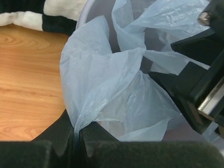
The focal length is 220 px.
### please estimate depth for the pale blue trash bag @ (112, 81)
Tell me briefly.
The camera sees the pale blue trash bag @ (112, 81) at a depth of 5.0 inches.

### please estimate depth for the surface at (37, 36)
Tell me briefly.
The camera sees the surface at (37, 36) at a depth of 19.6 inches.

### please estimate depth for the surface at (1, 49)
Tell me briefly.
The camera sees the surface at (1, 49) at a depth of 18.1 inches.

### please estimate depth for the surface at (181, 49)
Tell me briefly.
The camera sees the surface at (181, 49) at a depth of 9.0 inches.

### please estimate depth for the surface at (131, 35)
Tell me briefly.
The camera sees the surface at (131, 35) at a depth of 9.2 inches.

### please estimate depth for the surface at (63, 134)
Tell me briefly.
The camera sees the surface at (63, 134) at a depth of 3.5 inches.

